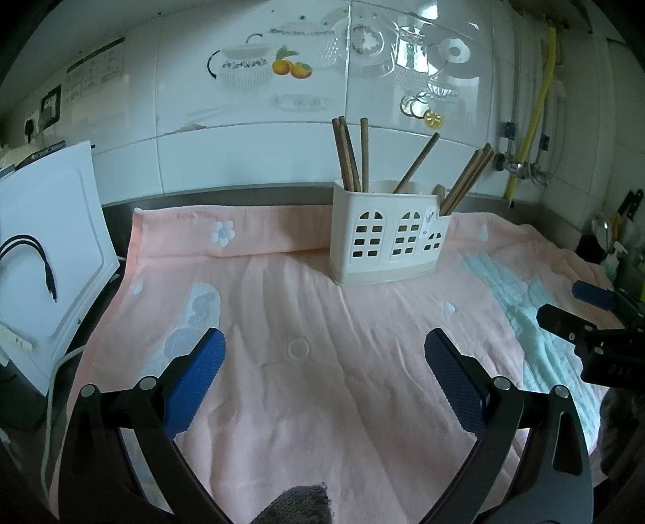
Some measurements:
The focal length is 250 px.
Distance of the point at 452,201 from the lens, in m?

Depth: 0.33 m.

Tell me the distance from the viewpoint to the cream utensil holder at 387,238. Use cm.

Roughly 34 cm from the viewpoint.

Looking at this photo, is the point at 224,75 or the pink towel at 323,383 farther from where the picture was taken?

I'd go with the point at 224,75.

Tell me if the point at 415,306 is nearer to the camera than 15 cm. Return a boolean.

false

